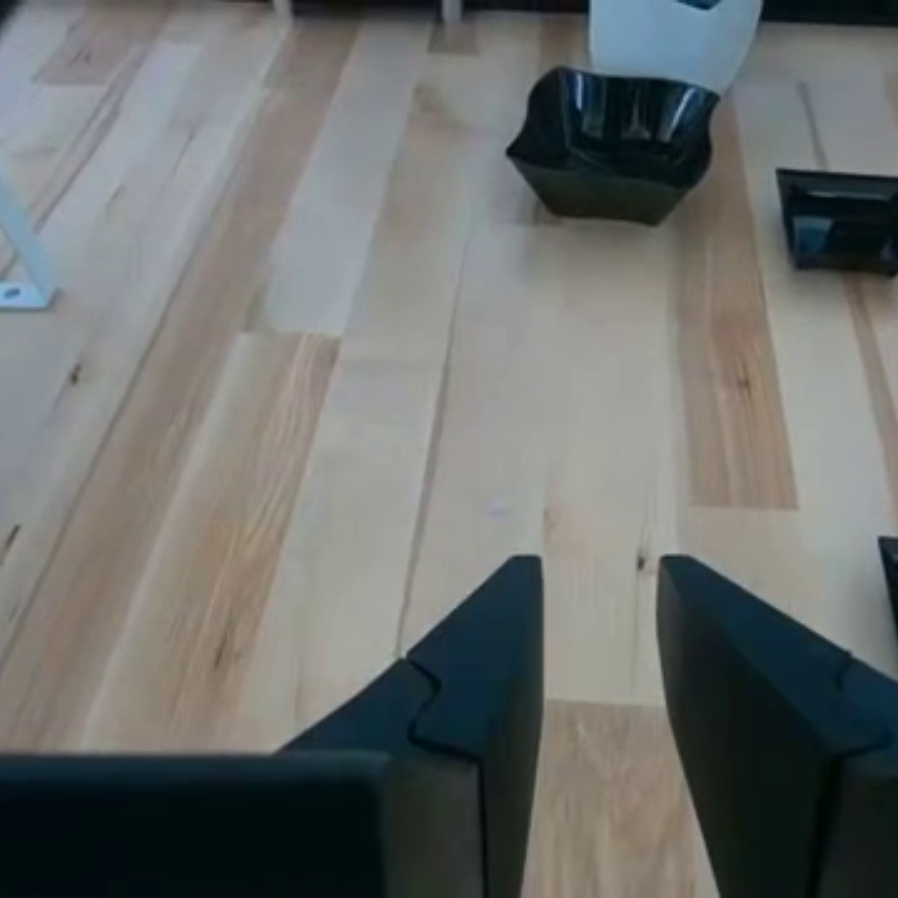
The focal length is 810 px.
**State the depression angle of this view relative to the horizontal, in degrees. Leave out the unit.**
52

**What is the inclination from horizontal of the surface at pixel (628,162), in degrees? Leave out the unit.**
17

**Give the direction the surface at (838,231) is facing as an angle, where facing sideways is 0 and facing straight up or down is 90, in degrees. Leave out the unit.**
88

